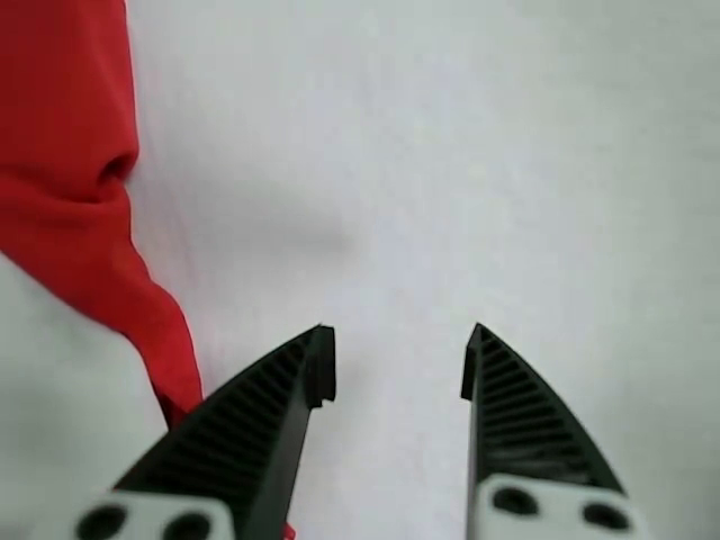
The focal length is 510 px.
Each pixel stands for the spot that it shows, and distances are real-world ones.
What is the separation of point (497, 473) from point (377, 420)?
0.100m

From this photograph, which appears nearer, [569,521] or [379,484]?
[569,521]

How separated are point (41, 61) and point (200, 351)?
3.84 inches

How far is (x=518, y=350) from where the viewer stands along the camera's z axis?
0.172 meters

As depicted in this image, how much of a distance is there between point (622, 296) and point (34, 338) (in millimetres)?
172

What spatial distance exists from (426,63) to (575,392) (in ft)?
0.389

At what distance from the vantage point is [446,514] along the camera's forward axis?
18.7 centimetres

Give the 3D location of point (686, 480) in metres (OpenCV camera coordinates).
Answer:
(0.116, 0.075, 0.180)

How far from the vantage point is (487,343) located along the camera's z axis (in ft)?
0.393

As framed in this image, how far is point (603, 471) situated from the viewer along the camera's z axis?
8.2cm

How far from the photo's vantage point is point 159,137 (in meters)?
0.161

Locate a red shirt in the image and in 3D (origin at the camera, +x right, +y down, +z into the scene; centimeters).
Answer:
(68, 169), at (-7.4, -2.5, 12.9)

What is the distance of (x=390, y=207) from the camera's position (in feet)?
0.534

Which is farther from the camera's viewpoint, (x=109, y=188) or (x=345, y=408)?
(x=345, y=408)

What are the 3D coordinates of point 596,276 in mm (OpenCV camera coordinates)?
(77, 2, 165)

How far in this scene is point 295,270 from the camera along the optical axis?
169 mm

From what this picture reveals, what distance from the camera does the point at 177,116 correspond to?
6.27 inches

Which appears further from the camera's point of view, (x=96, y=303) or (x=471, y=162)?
(x=471, y=162)
